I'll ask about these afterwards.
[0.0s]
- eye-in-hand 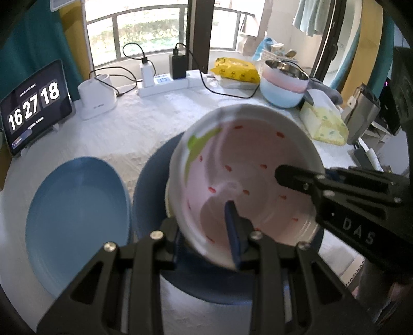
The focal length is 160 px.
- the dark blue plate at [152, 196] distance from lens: 11.9 centimetres
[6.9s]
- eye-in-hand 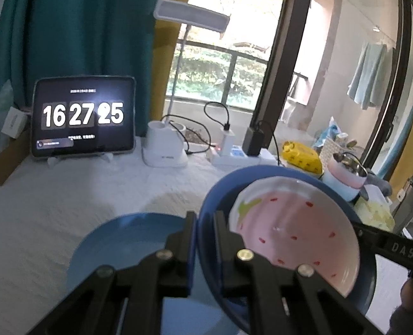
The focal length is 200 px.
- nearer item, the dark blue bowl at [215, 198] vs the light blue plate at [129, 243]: the dark blue bowl
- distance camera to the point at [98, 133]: 37.2 centimetres
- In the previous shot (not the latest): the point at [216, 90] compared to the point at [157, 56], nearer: the point at [216, 90]
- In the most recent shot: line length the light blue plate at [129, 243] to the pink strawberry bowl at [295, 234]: 19.6 centimetres
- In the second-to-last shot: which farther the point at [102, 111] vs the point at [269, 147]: the point at [102, 111]
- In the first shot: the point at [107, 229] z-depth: 15.3 centimetres
